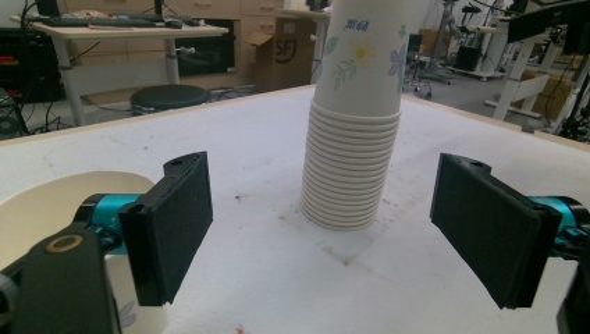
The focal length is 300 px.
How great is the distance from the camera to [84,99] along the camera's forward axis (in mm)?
2133

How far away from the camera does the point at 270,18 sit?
2.869 meters

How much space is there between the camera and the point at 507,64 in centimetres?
414.0

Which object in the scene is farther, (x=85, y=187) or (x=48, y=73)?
(x=48, y=73)

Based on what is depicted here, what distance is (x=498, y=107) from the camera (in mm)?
2415

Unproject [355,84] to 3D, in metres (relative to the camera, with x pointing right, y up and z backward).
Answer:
(0.041, 0.056, -0.207)

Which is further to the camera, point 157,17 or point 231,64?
point 231,64

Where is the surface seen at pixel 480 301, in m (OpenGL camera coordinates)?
(0.127, -0.092, -0.204)

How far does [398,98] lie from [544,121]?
10.837 feet

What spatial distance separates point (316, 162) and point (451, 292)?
13.4cm

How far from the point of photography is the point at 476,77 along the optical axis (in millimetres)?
4180

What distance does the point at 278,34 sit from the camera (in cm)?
248.2

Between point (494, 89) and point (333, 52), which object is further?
point (494, 89)

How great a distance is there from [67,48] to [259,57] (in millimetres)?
1520

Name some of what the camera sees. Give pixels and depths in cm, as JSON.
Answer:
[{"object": "single cup", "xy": [41, 209], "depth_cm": 14.4}]

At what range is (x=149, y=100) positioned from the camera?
45.41 inches

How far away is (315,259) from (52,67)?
2440mm

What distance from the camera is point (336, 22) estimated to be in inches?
8.01
